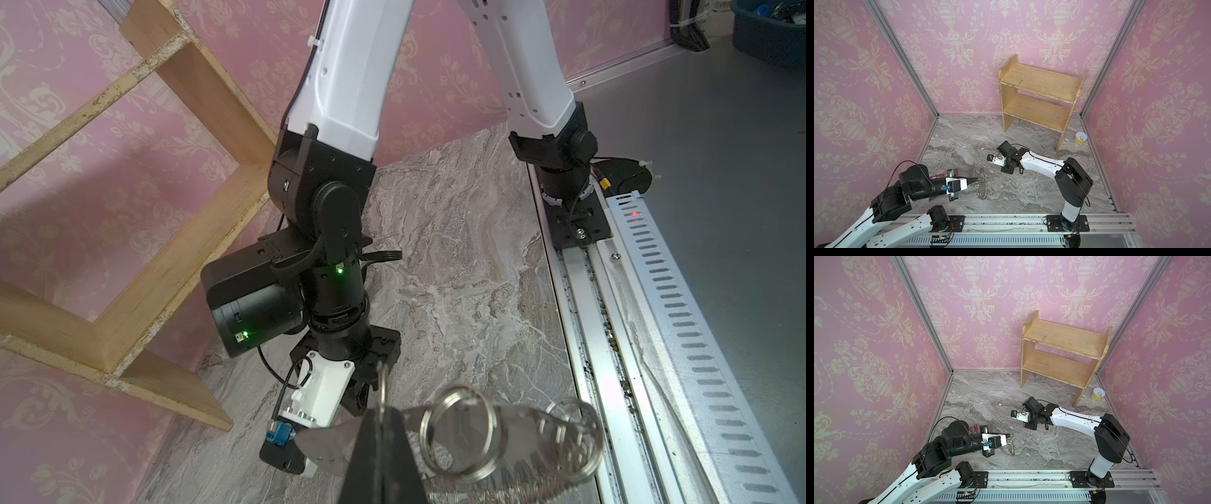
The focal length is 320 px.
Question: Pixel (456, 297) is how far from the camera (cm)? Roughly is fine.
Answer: ~50 cm

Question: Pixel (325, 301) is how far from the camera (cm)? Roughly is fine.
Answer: ~27 cm

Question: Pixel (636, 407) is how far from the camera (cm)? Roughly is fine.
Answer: ~34 cm

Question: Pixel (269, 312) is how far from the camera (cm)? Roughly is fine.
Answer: ~24 cm

